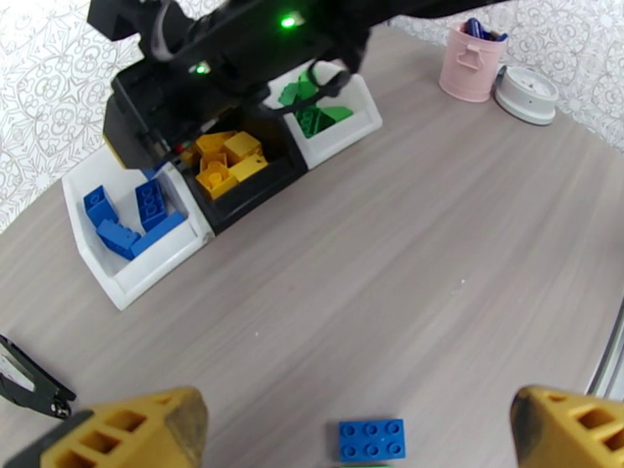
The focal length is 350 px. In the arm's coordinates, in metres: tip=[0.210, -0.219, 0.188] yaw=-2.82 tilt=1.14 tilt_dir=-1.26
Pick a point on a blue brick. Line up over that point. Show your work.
Blue brick: at (366, 441)
Spot straight below the gripper: (345, 450)
Offset right in the image ≈ 0.016 m
Offset up in the image ≈ 0.007 m
Image right, in the arm's axes = (cos(yaw), sin(yaw)) = (cos(-2.82), sin(-2.82)) = (-0.949, -0.316)
Image up, in the arm's axes = (-sin(yaw), cos(yaw)) = (0.316, -0.949)
Move = offset right · image right + offset up · image up = 0.016 · (-0.949, -0.316) + 0.007 · (0.316, -0.949) = (-0.013, -0.012) m
New position = tip + move = (0.210, -0.219) + (-0.013, -0.012) = (0.197, -0.231) m
Distance to move = √((-0.013)² + (-0.012)²) = 0.018 m
Lined up before the move (within 0.02 m)? 0.018 < 0.02, so yes
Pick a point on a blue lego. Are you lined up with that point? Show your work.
Blue lego: at (148, 194)
Spot straight below the gripper: (345, 450)
Offset right in the image ≈ -0.227 m
Offset up in the image ≈ 0.238 m
Image right, in the arm's axes = (cos(yaw), sin(yaw)) = (cos(-2.82), sin(-2.82)) = (-0.949, -0.316)
Image up, in the arm's axes = (-sin(yaw), cos(yaw)) = (0.316, -0.949)
Move = offset right · image right + offset up · image up = -0.227 · (-0.949, -0.316) + 0.238 · (0.316, -0.949) = (0.291, -0.154) m
New position = tip + move = (0.210, -0.219) + (0.291, -0.154) = (0.501, -0.373) m
Distance to move = √(0.291² + (-0.154)²) = 0.329 m
Lined up (within 0.02 m)? 0.329 ≥ 0.02, so no
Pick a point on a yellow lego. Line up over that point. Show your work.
Yellow lego: at (215, 179)
Spot straight below the gripper: (345, 450)
Offset right in the image ≈ -0.138 m
Offset up in the image ≈ 0.242 m
Image right, in the arm's axes = (cos(yaw), sin(yaw)) = (cos(-2.82), sin(-2.82)) = (-0.949, -0.316)
Image up, in the arm's axes = (-sin(yaw), cos(yaw)) = (0.316, -0.949)
Move = offset right · image right + offset up · image up = -0.138 · (-0.949, -0.316) + 0.242 · (0.316, -0.949) = (0.207, -0.186) m
New position = tip + move = (0.210, -0.219) + (0.207, -0.186) = (0.417, -0.405) m
Distance to move = √(0.207² + (-0.186)²) = 0.278 m
Lined up before the move (within 0.02 m)? 0.278 ≥ 0.02, so no
